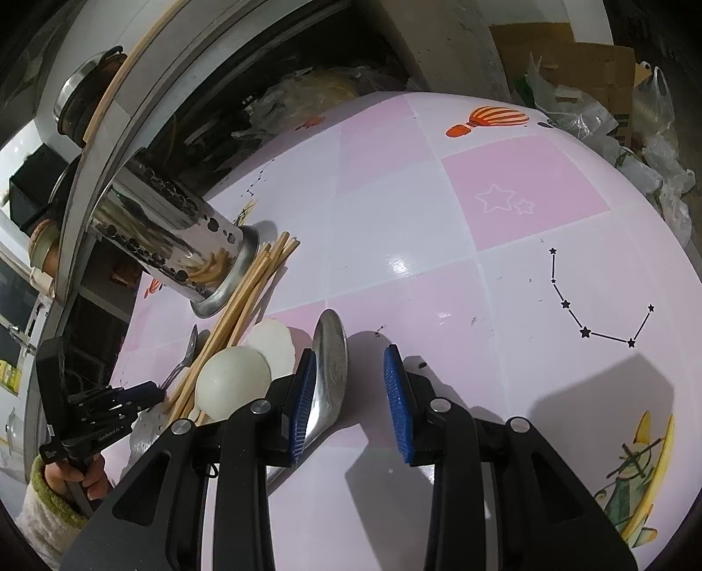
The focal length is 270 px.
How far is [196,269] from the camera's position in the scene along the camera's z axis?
0.765ft

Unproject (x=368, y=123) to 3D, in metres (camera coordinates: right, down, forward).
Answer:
(0.025, -0.205, 0.288)

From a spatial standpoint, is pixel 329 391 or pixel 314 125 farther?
pixel 314 125

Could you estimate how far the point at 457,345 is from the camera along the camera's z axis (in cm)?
12.2

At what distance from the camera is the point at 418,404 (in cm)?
7.9

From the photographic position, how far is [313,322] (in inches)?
7.03

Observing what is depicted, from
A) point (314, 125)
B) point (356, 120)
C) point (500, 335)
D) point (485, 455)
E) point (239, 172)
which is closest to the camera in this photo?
point (485, 455)

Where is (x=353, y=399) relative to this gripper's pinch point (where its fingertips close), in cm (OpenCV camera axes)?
(0.2, 2.2, 0.7)

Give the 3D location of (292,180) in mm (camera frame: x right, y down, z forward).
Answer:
(-68, -133, 306)

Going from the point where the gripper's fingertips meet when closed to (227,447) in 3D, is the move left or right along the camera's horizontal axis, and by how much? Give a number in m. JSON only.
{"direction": "left", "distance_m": 0.033}

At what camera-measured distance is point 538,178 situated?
0.137m

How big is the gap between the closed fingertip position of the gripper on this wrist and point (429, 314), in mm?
49

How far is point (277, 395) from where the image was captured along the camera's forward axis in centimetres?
8.4

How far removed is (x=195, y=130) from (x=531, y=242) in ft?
3.045

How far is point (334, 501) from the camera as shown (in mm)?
108

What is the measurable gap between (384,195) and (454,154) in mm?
69

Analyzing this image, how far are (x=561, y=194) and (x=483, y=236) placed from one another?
2.57 inches

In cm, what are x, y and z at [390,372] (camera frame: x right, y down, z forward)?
(1.6, 3.1, 9.9)

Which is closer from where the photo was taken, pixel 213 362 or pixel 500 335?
pixel 500 335

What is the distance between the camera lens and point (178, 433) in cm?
6.0

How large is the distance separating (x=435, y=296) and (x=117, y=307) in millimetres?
1283

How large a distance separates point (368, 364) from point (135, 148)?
1.746ft

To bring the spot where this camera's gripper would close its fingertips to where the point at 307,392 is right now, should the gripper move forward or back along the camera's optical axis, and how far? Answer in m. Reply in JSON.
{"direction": "back", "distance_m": 0.037}

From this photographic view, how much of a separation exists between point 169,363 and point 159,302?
0.557ft

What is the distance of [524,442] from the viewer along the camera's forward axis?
54 mm

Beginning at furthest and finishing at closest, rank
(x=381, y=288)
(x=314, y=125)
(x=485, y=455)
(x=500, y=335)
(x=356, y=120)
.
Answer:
(x=314, y=125) → (x=356, y=120) → (x=381, y=288) → (x=500, y=335) → (x=485, y=455)

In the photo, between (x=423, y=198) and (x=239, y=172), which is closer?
(x=423, y=198)
